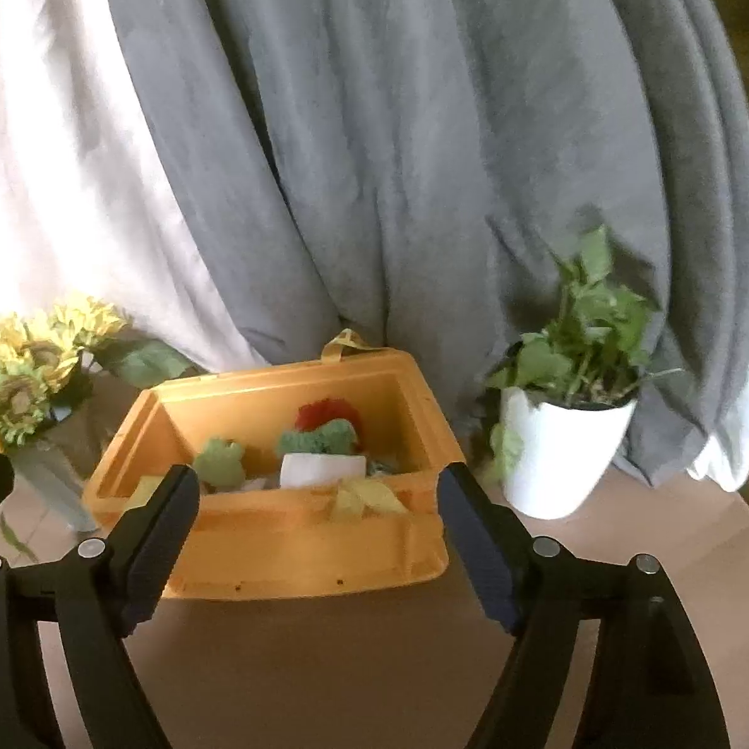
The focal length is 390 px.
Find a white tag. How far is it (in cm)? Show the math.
Pixel: (324, 470)
Edge pixels: (280, 470), (366, 470)
Apparent size = 366 - 280 = 86 px
Real size ~ 7.4 cm
Distance from the camera = focal length * real size / apparent size = 390 * 7.4 / 86 = 33.6 cm
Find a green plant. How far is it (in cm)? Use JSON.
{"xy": [564, 440], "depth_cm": 26.9}
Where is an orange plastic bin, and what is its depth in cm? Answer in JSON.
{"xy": [299, 547], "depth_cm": 28.1}
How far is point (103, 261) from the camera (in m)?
0.377
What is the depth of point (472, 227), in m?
0.318
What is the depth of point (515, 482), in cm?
34.0
